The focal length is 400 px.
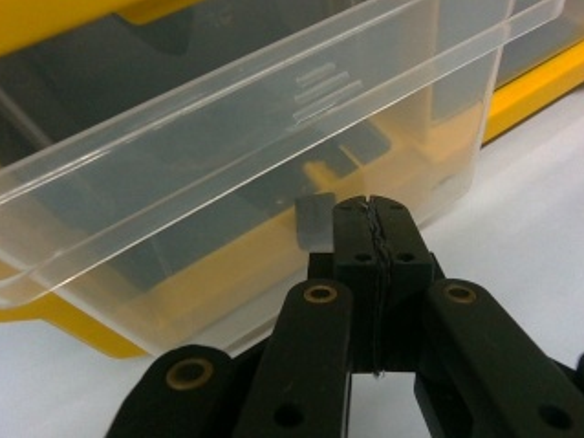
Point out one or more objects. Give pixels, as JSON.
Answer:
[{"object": "drawer", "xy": [216, 154]}]

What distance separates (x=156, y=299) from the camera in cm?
12.1

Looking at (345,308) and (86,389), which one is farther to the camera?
(86,389)

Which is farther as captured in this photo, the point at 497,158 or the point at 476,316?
the point at 497,158

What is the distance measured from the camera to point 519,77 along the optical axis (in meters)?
0.164

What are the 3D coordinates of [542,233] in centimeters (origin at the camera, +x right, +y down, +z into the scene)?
(9.8, 0.6, 14.6)

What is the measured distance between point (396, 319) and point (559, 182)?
0.127m

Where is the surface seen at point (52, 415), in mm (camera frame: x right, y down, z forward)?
(-83, 69, 146)

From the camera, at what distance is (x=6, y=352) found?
6.54 inches

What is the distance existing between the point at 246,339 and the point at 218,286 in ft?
0.106

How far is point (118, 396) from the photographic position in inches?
5.72

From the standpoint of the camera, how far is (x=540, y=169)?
0.163 m

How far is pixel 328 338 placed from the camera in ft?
0.200

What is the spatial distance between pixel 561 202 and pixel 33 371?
21.6 cm

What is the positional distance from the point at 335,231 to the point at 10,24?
7.0cm

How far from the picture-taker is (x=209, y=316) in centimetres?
12.6

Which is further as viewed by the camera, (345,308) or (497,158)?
(497,158)

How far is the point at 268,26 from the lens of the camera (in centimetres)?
8.9
